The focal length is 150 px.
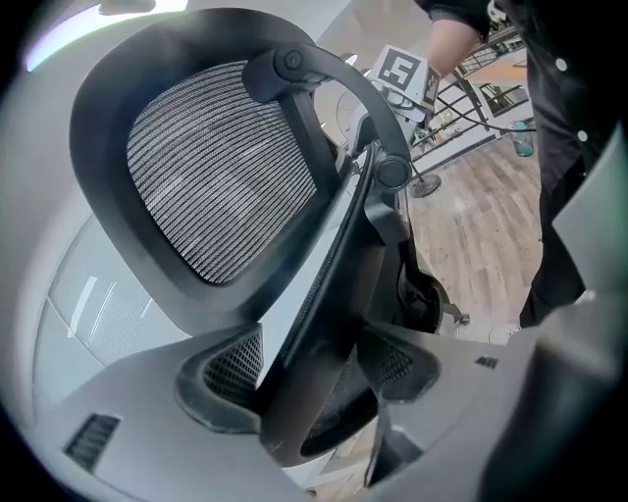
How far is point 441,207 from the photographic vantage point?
101.7cm

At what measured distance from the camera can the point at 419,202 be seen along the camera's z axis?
126.3 centimetres

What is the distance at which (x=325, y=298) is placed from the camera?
0.097 m

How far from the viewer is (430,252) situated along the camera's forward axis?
3.075 feet

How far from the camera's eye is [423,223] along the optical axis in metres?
1.117

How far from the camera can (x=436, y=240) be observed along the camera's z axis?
0.933 meters
